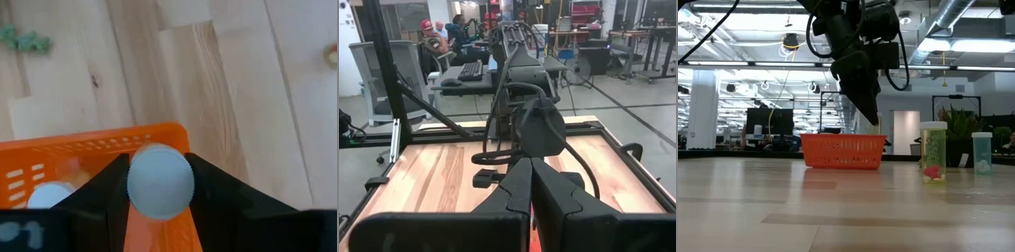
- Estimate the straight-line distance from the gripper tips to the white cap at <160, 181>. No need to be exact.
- 23 mm
